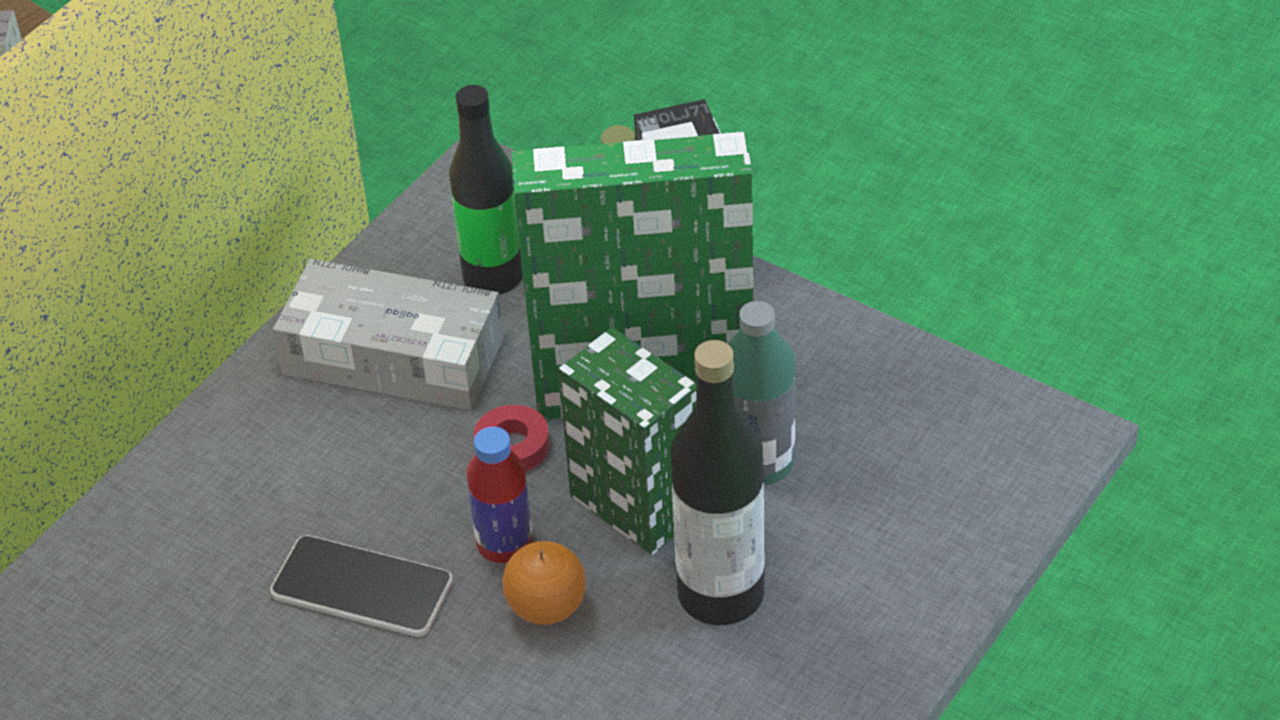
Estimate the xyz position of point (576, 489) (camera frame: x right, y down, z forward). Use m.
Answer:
(-0.057, 0.116, 2.299)

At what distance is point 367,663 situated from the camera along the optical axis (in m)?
2.20

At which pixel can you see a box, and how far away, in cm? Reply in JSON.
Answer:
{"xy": [633, 248], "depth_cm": 222.9}

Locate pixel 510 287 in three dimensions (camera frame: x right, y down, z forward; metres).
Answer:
(-0.126, -0.070, 2.496)

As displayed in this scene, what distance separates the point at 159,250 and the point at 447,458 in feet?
1.44

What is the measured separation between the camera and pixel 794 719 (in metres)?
2.14

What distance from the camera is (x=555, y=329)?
229.5 centimetres

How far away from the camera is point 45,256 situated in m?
2.44

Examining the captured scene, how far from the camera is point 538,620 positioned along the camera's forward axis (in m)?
2.19

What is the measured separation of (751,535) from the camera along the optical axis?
2.14 metres

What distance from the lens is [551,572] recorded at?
7.142 feet

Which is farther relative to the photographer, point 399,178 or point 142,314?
point 399,178

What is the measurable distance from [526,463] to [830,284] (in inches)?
45.89

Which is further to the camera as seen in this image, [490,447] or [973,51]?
[973,51]

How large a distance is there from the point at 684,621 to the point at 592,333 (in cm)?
27.6

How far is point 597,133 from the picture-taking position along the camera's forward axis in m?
3.65

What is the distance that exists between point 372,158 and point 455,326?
1294 millimetres
